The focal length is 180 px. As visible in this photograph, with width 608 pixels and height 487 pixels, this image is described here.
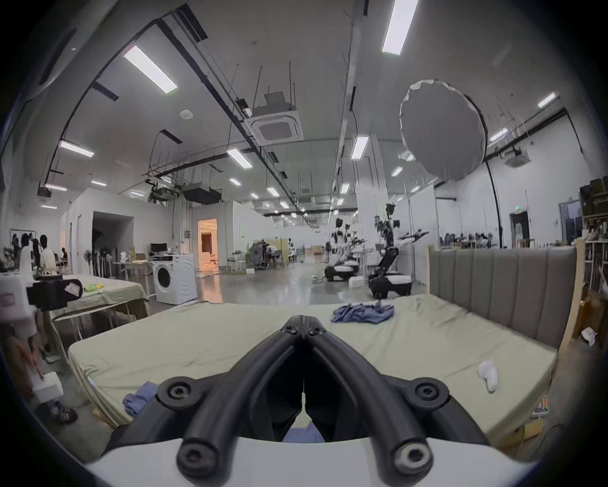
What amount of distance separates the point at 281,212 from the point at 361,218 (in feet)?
13.169

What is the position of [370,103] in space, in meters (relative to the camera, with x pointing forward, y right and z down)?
(4.269, 2.060, -4.355)

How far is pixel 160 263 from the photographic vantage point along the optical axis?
241.4cm

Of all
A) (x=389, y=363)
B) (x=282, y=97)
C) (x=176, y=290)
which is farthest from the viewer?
(x=282, y=97)

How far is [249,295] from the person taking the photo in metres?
3.432

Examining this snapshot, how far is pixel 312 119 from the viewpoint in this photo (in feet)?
17.375

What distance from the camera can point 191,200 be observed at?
667.6 centimetres

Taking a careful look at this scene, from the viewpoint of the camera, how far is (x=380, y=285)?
2542 mm

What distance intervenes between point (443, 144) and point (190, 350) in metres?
2.001

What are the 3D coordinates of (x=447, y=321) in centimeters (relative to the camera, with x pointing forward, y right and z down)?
(65.2, 71.5, 38.6)

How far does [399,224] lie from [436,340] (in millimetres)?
2245

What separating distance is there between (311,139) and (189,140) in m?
4.894

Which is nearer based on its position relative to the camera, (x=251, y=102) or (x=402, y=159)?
(x=251, y=102)

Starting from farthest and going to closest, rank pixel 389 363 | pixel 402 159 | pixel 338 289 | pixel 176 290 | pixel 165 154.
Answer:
pixel 402 159 → pixel 165 154 → pixel 338 289 → pixel 176 290 → pixel 389 363

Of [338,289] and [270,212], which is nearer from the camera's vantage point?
[338,289]

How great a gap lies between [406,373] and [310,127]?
23.304ft

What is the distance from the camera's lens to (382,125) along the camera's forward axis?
17.439 feet

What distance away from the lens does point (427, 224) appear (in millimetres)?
2656

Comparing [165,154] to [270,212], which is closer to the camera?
[165,154]

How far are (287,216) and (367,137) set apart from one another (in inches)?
220.20

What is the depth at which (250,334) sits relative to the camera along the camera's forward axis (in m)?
0.780

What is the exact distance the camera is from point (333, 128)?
578.4 centimetres

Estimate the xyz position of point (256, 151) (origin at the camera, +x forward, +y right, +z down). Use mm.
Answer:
(4583, -1358, -2609)
